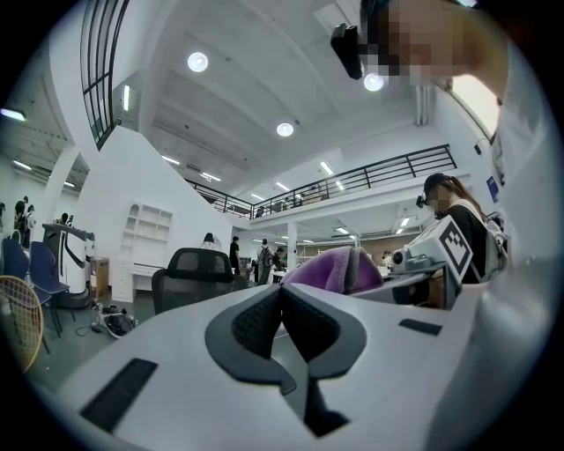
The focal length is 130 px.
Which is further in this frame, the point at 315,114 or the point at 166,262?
the point at 315,114

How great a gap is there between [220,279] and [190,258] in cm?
19.5

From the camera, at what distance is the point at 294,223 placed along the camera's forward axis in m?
4.553

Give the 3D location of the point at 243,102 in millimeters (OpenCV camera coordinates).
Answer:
(-1336, -4328, 3810)

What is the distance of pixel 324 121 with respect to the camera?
4325 mm

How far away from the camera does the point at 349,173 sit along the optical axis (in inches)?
142.09

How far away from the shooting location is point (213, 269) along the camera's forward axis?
64.3 centimetres

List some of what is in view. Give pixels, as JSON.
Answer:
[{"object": "cloth", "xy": [339, 269]}]

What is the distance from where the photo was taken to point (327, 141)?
4503 mm

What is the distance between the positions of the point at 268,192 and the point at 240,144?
380.8 centimetres

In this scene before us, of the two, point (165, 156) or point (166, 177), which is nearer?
point (166, 177)

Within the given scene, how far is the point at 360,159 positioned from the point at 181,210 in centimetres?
578.2

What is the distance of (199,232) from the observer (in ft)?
9.810

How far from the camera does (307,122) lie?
4481mm

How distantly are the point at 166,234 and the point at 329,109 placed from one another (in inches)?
247.30

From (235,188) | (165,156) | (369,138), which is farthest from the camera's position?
(235,188)

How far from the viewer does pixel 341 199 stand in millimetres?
3393

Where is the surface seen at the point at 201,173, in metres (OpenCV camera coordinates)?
(-4.602, -2.777, 6.851)
